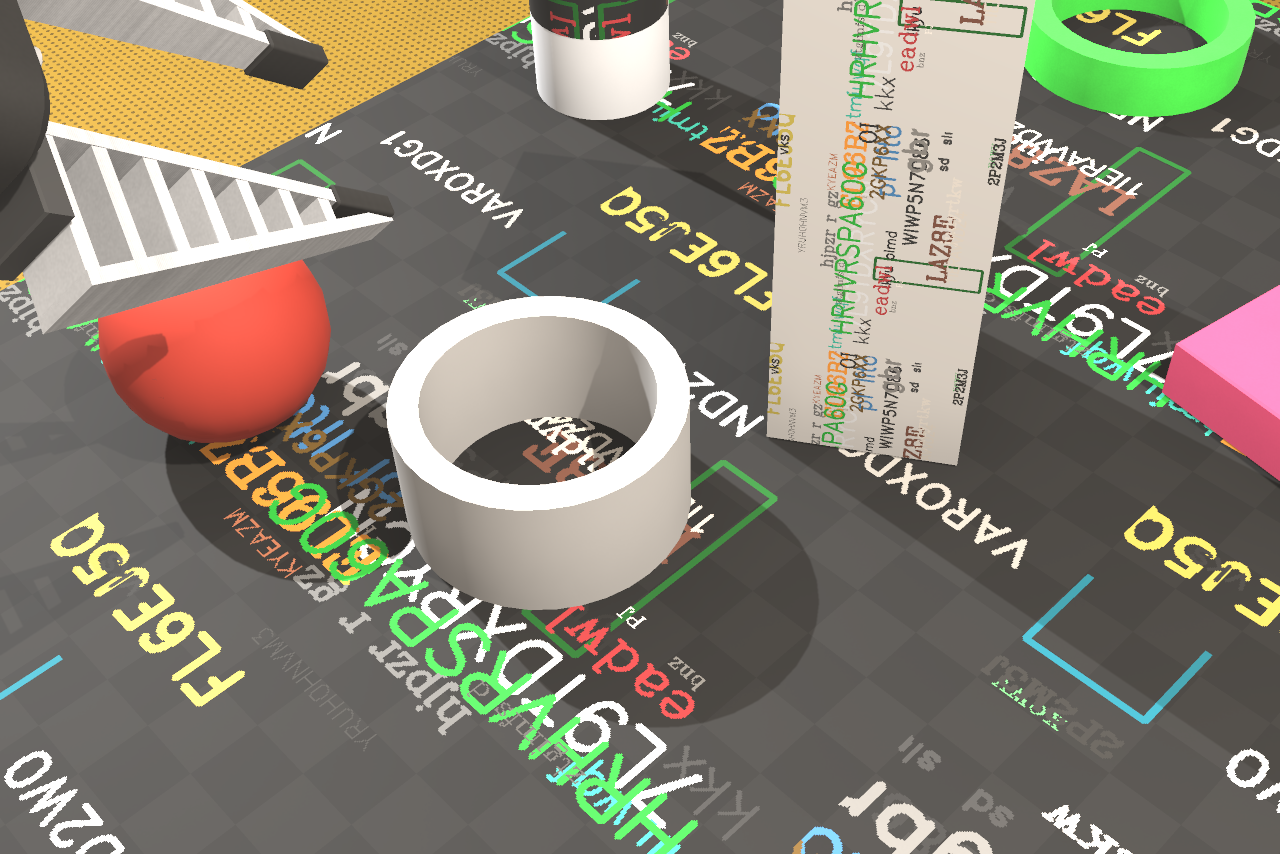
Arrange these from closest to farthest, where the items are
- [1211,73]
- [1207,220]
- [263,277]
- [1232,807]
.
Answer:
[1232,807], [263,277], [1207,220], [1211,73]

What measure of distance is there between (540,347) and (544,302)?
16 mm

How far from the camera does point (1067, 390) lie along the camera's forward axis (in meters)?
0.555

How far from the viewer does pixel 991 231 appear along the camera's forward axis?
0.458 meters

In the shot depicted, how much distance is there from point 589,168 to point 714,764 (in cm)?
29.3

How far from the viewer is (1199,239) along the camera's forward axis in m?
0.611

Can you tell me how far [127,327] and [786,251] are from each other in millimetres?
214

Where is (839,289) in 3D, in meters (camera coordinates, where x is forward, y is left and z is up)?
(0.488, -0.062, 0.043)

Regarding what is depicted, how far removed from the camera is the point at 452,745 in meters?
0.461

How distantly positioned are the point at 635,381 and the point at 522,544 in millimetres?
79

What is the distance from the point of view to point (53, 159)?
0.894ft

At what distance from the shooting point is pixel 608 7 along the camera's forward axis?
0.641m

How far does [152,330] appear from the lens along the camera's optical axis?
1.645 feet

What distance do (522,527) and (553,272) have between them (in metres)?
0.170

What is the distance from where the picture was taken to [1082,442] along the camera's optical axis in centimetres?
53.8

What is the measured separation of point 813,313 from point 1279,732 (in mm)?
187

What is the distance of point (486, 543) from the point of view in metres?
0.475

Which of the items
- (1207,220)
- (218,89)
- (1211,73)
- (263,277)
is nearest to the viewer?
(263,277)

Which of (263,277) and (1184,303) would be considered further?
(1184,303)

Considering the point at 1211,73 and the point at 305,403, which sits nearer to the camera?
the point at 305,403

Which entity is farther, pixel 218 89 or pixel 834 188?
pixel 218 89

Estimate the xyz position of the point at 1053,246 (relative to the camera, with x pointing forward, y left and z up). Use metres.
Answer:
(0.611, -0.162, 0.071)

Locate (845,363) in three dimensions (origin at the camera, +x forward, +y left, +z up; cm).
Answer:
(51.0, -6.7, 2.1)
